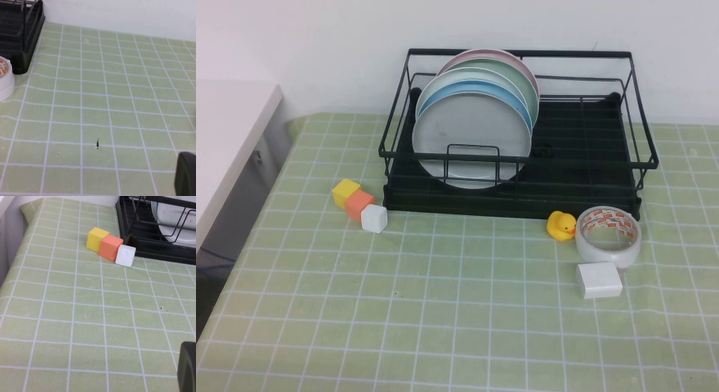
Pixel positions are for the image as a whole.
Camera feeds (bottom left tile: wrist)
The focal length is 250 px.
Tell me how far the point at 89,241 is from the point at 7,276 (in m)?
0.182

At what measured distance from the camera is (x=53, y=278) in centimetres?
43.5

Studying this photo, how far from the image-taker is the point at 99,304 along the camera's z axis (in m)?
0.404

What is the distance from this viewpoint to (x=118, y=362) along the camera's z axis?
0.324 m

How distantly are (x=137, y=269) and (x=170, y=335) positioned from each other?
0.569ft

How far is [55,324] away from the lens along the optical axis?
356mm

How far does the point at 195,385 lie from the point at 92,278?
38.1 cm

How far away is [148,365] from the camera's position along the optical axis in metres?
0.329

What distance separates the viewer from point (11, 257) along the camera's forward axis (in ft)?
2.675

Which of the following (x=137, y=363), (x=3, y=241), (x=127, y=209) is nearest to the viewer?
(x=137, y=363)

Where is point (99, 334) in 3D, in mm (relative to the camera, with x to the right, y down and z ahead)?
(3, 59, 355)

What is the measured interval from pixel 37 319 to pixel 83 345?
7.8 centimetres

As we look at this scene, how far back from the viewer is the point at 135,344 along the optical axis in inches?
13.86

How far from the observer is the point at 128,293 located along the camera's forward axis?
1.439 ft

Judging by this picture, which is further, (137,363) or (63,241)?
(63,241)

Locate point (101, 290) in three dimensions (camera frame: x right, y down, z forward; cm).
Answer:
(0.6, -0.6, 43.1)

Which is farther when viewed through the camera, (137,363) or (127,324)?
(127,324)

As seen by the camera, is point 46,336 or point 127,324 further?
point 127,324

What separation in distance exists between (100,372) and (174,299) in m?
0.214

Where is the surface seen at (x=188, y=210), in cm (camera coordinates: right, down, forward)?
(19.3, -18.1, 53.3)

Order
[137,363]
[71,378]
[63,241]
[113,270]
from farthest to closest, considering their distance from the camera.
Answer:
[63,241] > [113,270] > [137,363] > [71,378]

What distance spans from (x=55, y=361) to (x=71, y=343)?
0.116 feet

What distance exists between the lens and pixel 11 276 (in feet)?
1.391
